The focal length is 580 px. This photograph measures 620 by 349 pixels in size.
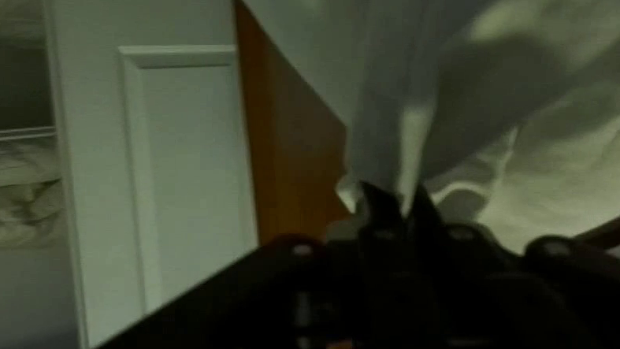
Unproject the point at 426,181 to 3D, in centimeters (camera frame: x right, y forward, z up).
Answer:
(3.3, 16.8, -0.2)

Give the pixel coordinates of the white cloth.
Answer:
(480, 13)

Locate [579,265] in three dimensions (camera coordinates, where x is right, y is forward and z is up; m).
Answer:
(0.052, 0.117, -0.018)

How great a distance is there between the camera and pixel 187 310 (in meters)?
0.100

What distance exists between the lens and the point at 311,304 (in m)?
0.123

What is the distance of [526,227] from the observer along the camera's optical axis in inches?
7.96

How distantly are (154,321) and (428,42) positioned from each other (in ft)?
0.324

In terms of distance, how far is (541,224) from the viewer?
0.202 metres

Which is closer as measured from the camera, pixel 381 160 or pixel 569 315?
pixel 569 315

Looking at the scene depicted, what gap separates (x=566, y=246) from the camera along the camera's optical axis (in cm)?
12.3

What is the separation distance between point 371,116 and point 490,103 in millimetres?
37

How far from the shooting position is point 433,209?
143mm

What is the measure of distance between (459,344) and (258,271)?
38 mm

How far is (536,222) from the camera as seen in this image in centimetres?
20.2

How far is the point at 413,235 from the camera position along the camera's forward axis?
13.1 cm
